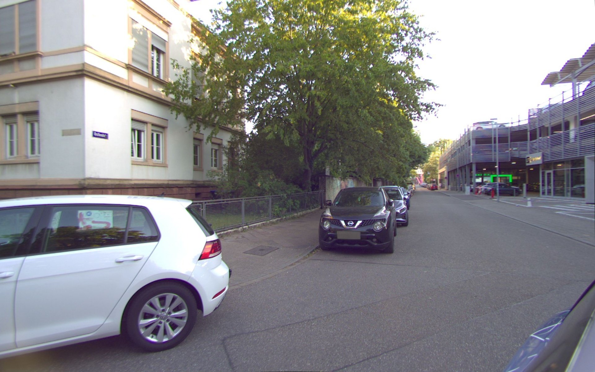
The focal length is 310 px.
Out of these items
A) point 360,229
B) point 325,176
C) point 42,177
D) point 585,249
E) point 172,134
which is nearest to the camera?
point 360,229

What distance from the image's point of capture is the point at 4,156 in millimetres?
11088

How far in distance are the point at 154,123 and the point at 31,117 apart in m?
3.95

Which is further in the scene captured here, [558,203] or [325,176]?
[558,203]

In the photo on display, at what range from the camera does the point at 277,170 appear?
1608 centimetres

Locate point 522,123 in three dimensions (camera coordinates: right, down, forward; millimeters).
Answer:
(27806, -6935, 37380)

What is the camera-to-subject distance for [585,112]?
2473 centimetres

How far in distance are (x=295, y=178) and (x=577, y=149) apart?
2412cm

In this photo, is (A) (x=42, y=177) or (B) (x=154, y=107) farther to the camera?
(B) (x=154, y=107)

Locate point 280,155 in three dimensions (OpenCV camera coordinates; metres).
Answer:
(-0.63, -1.29, 15.27)

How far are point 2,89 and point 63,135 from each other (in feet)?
11.1

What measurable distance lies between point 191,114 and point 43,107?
4953 mm

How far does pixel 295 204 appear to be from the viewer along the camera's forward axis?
14.6 m

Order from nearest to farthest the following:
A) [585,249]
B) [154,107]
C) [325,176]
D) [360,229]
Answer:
1. [360,229]
2. [585,249]
3. [154,107]
4. [325,176]

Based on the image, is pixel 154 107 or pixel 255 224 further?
pixel 154 107

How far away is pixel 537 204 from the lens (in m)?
21.1

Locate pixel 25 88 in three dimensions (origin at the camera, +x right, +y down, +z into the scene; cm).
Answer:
(-922, -310, 1058)

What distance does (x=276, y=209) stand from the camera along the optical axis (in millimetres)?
12573

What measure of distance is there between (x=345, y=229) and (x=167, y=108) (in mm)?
10252

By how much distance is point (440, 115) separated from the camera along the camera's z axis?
1495 cm

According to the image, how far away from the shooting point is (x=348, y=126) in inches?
583

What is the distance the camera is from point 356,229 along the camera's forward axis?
265 inches

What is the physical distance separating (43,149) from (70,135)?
1.31 meters
